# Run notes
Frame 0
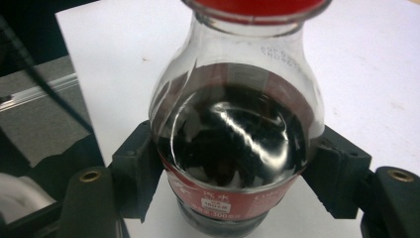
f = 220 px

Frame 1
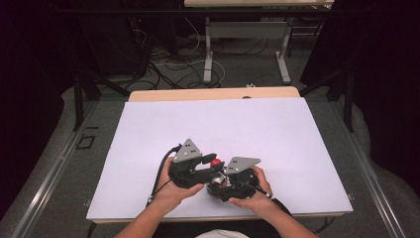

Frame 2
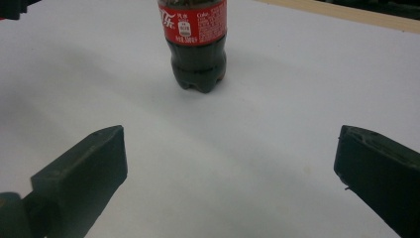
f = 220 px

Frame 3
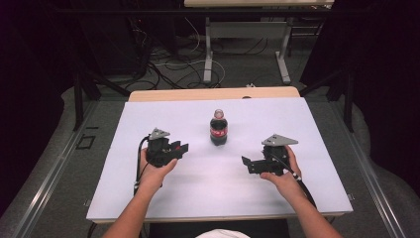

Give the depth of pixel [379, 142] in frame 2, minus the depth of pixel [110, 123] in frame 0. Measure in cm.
-15.1
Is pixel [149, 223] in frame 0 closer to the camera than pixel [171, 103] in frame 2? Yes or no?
yes
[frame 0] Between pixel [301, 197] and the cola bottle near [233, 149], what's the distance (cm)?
13.3
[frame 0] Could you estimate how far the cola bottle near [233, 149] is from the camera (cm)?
6.8
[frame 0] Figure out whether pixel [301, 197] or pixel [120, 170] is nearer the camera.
pixel [120, 170]
